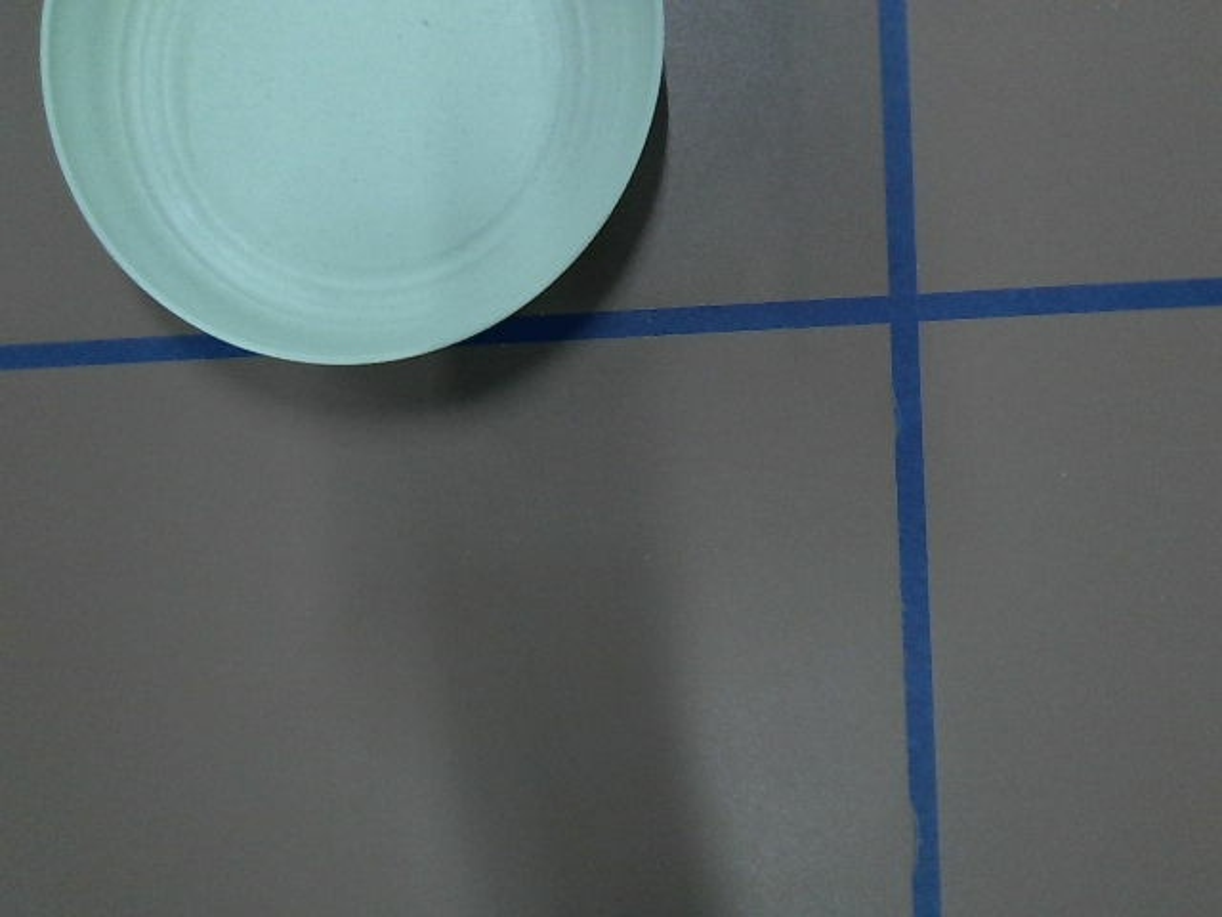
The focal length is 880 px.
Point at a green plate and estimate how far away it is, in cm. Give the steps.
Pixel: (333, 180)
Endpoints: (67, 181), (627, 181)
Apparent size = 627 - 67 = 560 px
Physical size ≈ 20.2 cm
Distance from the camera = focal length · physical size / apparent size = 880 · 20.2 / 560 = 31.7 cm
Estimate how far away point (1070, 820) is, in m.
0.328
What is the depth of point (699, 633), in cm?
33.9
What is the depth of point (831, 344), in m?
0.329
